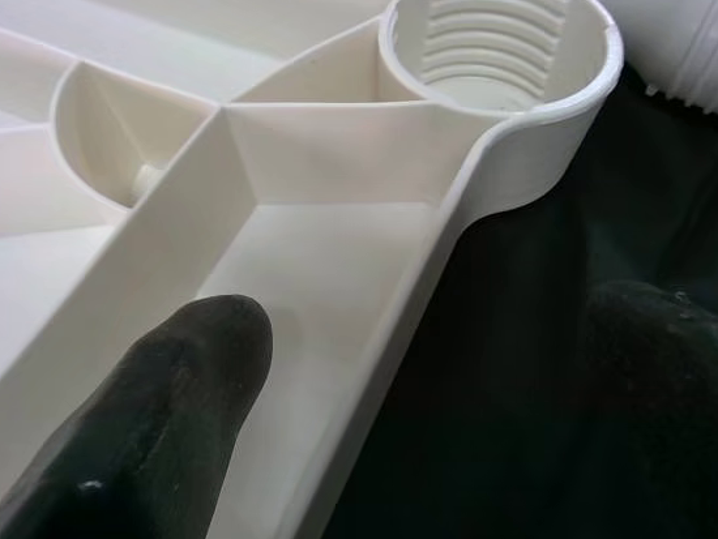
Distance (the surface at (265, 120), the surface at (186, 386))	3.6 inches
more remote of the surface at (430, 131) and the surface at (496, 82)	the surface at (496, 82)
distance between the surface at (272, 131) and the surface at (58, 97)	2.3 inches
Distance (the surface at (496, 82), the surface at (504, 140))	2.3 inches
